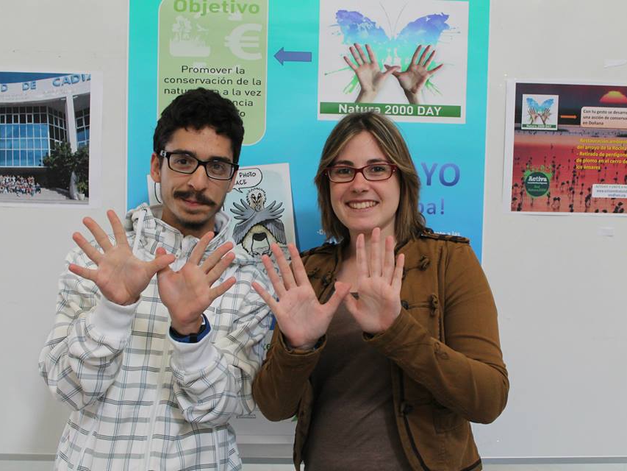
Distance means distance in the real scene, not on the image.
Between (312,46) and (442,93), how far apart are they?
1.43 ft

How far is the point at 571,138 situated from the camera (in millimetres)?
1440

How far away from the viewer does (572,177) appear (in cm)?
144

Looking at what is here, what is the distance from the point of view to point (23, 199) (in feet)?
4.77

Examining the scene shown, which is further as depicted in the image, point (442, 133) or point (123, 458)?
point (442, 133)

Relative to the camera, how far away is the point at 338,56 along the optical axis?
55.8 inches

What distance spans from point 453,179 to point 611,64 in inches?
25.0

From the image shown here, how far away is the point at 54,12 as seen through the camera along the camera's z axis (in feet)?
4.67

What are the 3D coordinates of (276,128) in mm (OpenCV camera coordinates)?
(-118, -340, 1431)

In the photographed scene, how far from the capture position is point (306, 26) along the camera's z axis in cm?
141

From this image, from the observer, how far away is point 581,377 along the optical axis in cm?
144

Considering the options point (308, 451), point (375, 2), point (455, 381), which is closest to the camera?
point (455, 381)

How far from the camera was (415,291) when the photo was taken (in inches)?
41.8

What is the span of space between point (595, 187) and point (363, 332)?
1.02 metres

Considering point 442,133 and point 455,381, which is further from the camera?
point 442,133

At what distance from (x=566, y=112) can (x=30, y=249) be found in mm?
1772

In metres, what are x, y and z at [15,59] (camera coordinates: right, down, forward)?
(-0.93, -0.55, 1.43)

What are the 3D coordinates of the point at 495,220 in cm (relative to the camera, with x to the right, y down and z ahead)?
(59, -5, 144)

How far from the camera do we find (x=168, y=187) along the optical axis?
1.17 meters

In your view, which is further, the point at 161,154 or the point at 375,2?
the point at 375,2

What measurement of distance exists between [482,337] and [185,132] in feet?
2.90

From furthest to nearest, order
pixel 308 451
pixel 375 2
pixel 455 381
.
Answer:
pixel 375 2
pixel 308 451
pixel 455 381

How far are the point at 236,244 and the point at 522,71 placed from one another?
1.07m
